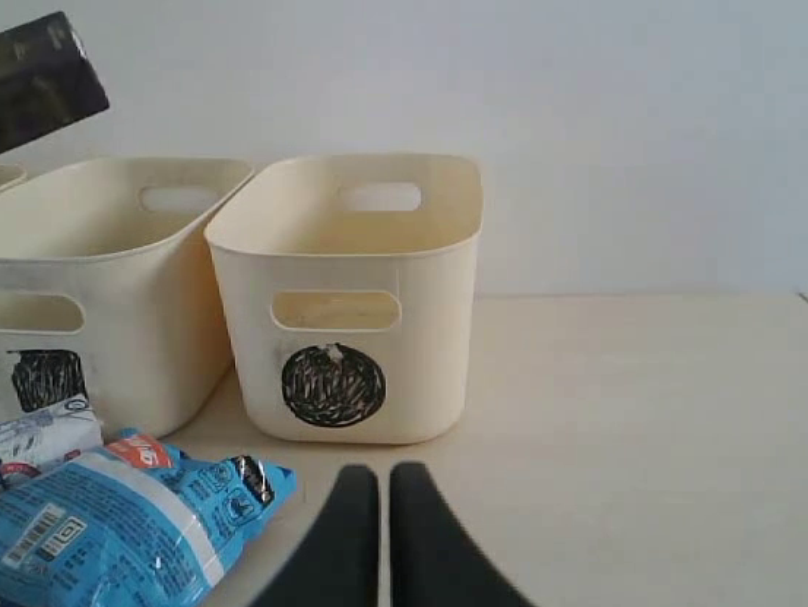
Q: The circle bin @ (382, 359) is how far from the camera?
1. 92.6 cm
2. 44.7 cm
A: 2
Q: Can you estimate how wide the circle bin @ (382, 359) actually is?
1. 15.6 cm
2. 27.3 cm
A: 1
